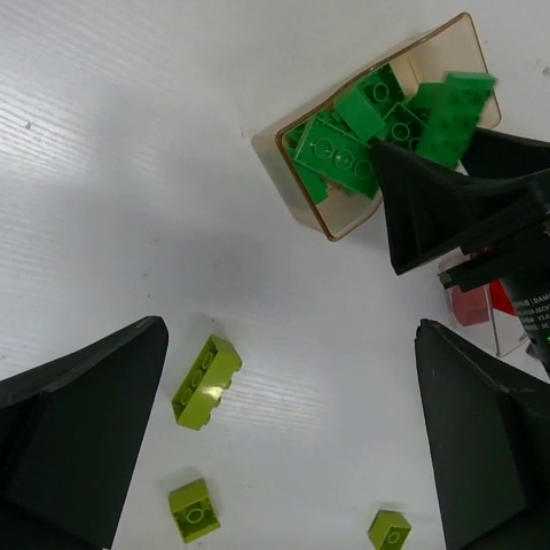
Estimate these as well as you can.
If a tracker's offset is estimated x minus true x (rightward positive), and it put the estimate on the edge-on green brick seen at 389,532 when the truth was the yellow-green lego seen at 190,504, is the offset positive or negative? Positive.
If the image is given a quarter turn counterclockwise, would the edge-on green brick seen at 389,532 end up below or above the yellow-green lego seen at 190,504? Above.
